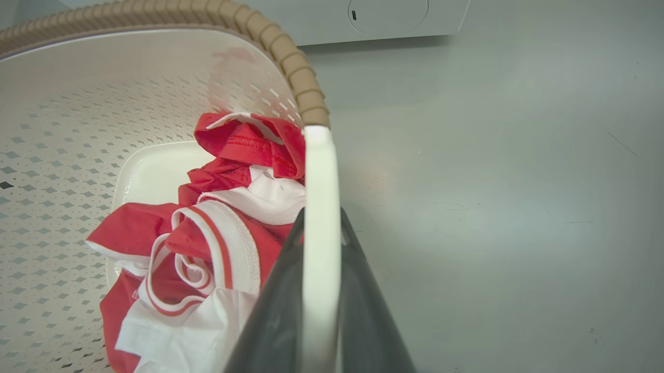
Estimate the camera's range to pixel (489, 185). (in meters) Answer: 0.225 m
What's the depth to pixel (501, 163) (meters)? Answer: 0.225 m
what is distance of pixel (386, 115) to the camera
(in meters) Answer: 0.241 m
